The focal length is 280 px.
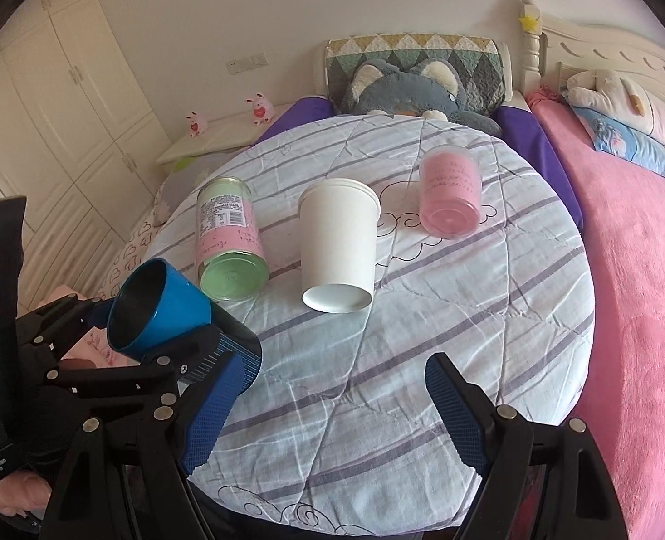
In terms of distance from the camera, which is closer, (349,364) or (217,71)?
(349,364)

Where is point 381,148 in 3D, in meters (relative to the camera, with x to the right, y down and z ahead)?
(0.068, -0.170, 0.363)

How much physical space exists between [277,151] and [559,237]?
41.2 centimetres

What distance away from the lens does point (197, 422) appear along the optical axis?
69mm

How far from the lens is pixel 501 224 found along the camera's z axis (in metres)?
0.241

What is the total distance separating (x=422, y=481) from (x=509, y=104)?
1.051 m

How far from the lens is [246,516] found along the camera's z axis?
0.149m

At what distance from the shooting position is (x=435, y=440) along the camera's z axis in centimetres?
14.8

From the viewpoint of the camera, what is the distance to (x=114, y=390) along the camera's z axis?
0.277 feet

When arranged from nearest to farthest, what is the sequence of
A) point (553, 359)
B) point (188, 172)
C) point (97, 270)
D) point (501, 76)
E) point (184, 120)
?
point (553, 359)
point (501, 76)
point (188, 172)
point (97, 270)
point (184, 120)

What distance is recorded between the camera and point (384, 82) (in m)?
0.763

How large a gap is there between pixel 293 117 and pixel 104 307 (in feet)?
3.004

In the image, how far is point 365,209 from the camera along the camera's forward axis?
22.0 centimetres

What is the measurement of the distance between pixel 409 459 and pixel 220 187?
0.984 ft

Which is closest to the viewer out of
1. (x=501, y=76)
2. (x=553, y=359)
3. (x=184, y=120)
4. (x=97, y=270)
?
(x=553, y=359)

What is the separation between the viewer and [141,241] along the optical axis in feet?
3.937

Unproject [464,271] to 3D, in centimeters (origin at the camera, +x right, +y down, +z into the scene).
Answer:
(11.2, 0.0, 22.0)

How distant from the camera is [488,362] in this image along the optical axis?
0.556ft

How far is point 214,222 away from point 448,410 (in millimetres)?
229

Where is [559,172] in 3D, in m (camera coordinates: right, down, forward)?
(0.524, -0.235, 0.461)

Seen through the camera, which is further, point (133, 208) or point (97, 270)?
point (133, 208)

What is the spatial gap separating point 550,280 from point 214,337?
0.264m

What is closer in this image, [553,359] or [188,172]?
[553,359]
